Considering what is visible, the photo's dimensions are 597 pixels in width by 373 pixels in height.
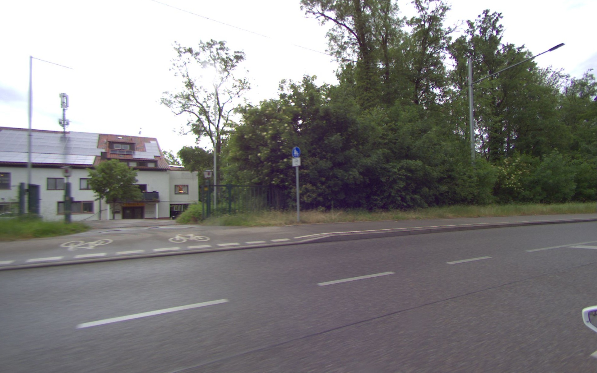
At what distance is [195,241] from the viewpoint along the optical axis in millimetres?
7487

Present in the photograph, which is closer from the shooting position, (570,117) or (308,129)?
(308,129)

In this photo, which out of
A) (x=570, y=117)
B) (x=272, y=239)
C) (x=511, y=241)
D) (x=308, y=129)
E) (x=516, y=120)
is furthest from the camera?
(x=570, y=117)

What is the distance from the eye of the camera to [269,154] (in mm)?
14315

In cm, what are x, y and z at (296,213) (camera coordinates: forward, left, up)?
(1372, 20, -106)

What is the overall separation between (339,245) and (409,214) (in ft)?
26.9

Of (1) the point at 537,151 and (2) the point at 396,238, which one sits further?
(1) the point at 537,151

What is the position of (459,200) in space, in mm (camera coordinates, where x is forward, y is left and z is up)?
(19744, -10227, -744)

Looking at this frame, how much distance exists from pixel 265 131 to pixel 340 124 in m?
3.85

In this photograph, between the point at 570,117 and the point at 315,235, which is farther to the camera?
the point at 570,117

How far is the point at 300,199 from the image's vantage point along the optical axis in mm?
14517

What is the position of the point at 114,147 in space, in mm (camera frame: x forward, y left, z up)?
(49060, 29813, 6372)

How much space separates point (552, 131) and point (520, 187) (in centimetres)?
1289

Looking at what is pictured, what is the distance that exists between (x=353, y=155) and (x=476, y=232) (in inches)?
273

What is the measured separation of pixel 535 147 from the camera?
3159 centimetres

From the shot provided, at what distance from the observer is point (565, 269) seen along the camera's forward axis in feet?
18.5

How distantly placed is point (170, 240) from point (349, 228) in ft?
16.8

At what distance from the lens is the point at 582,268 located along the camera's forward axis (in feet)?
18.9

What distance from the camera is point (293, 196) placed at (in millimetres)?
14922

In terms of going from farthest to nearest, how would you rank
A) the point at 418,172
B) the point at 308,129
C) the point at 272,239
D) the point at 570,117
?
the point at 570,117, the point at 418,172, the point at 308,129, the point at 272,239

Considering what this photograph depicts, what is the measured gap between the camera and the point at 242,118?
14459 mm

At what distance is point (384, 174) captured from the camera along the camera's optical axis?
16.6 meters

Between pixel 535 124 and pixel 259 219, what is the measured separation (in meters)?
33.7
